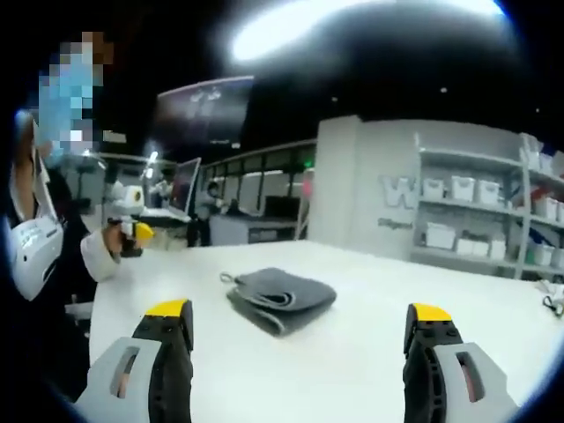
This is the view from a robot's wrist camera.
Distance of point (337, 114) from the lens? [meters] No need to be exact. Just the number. 2.74
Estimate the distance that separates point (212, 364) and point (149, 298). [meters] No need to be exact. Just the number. 0.22
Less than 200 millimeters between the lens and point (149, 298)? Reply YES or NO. NO.
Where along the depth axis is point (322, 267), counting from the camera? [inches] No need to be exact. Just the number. 28
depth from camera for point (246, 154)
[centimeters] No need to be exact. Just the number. 487
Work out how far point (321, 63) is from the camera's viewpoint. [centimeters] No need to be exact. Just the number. 163
